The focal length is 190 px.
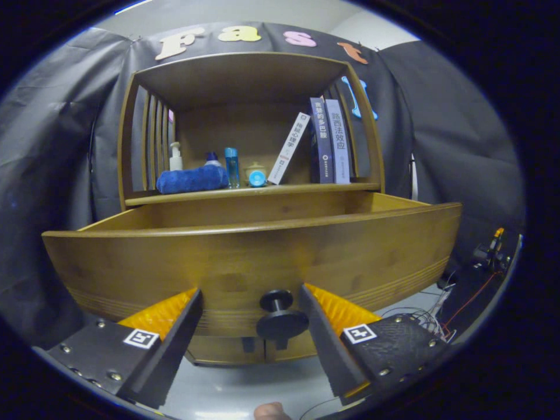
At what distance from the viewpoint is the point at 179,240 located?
122 millimetres

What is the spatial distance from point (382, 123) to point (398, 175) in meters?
0.317

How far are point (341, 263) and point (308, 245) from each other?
0.126ft

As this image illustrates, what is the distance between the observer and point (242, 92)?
0.512 metres

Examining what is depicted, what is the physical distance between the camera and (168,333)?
6.4 centimetres

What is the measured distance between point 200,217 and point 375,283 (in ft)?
1.254

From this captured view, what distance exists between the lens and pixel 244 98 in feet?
1.838

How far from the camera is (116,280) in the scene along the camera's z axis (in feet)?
0.383

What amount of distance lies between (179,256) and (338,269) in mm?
128

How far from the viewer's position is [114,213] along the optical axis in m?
0.533

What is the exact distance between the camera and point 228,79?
0.409m

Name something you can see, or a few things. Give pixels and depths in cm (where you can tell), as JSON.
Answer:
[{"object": "wooden cabinet", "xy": [368, 134], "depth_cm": 37.2}, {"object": "round dark knob", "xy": [280, 315]}, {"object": "blue bottle", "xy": [231, 166], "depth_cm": 56.9}, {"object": "rolled blue cloth", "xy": [192, 179], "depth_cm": 39.8}, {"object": "drawer", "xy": [245, 262], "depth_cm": 13.3}, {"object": "white pump bottle", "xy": [175, 157], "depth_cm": 52.2}]

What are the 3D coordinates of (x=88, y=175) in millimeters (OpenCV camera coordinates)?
(-735, -175, 452)

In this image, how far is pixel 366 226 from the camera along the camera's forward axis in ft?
0.479

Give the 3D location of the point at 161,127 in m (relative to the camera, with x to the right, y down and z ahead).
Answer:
(-0.350, -0.303, 0.456)

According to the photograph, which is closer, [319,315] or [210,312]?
[319,315]

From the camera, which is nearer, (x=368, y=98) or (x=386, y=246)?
(x=386, y=246)

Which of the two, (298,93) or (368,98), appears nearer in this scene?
(298,93)
